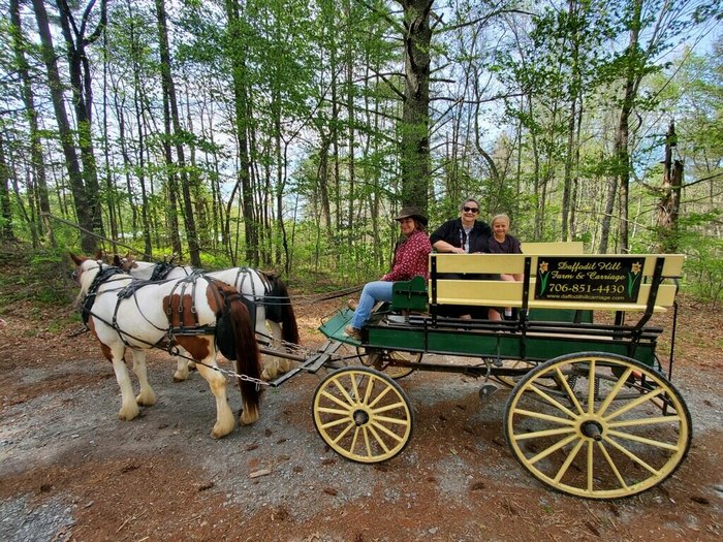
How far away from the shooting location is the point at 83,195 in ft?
23.6

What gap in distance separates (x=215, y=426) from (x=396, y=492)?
181 cm

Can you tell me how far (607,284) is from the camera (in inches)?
81.4

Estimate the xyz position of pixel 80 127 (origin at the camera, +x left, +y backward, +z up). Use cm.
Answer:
(606, -674, 309)

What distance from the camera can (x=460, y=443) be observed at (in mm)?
2789

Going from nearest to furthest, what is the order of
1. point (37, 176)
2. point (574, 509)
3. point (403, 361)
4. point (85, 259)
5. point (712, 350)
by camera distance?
point (574, 509)
point (403, 361)
point (85, 259)
point (712, 350)
point (37, 176)

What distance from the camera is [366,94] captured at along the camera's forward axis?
23.4ft

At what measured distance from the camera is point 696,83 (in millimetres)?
8125

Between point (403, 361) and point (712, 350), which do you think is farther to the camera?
point (712, 350)

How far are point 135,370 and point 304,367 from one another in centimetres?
223

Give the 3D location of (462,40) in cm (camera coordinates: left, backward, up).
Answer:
(-269, -835, 614)

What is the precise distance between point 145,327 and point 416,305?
2.64 metres

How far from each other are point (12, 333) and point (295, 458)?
259 inches

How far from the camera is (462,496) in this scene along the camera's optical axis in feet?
7.25

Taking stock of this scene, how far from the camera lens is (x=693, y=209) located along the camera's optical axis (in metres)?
16.8

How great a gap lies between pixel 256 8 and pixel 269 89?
1.68 m

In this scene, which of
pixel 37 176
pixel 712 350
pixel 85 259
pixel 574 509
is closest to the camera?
pixel 574 509

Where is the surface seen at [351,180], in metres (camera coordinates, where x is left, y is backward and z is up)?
(0.26, -8.40, 2.44)

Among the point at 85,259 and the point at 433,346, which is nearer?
the point at 433,346

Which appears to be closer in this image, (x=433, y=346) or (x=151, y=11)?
(x=433, y=346)

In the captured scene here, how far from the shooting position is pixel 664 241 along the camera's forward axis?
23.4 ft

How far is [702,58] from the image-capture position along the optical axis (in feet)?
29.0

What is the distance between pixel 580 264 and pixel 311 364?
228 centimetres
